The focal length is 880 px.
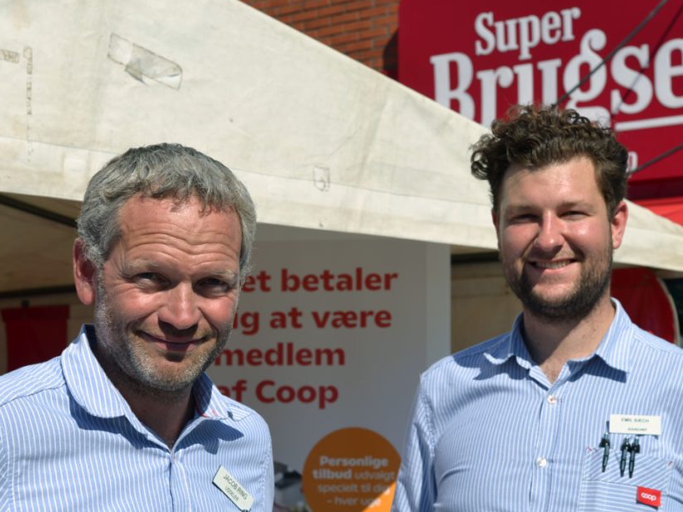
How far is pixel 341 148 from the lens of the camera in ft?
9.55

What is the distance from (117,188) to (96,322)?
26 cm

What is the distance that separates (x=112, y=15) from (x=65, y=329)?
236cm

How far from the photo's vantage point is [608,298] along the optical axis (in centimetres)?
210

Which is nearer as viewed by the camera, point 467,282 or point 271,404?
point 271,404

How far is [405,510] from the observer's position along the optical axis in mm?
2216

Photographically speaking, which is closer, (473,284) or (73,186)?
(73,186)

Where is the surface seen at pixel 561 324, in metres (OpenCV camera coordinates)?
(0.51, 0.16, 2.02)

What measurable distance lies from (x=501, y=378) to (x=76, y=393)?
1.00m

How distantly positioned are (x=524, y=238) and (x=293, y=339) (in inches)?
71.5

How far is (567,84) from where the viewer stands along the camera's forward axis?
7.39 meters

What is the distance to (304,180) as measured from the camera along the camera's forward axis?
2797 millimetres

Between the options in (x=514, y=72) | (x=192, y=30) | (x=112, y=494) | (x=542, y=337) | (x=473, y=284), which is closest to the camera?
(x=112, y=494)

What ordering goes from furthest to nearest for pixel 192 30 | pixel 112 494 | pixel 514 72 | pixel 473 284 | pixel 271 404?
pixel 514 72 > pixel 473 284 > pixel 271 404 > pixel 192 30 > pixel 112 494

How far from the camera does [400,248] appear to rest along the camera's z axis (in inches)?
143

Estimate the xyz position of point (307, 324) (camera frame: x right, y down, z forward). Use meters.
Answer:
(-0.14, 0.29, 3.70)

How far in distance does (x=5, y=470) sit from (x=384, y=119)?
1.93 meters

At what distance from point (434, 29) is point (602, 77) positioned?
165 cm

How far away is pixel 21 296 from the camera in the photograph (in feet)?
14.7

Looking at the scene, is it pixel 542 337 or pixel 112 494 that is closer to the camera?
pixel 112 494

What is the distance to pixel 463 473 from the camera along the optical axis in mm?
2022

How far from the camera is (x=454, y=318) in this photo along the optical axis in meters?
4.48

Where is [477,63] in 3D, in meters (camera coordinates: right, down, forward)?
(1.22, -1.72, 7.82)
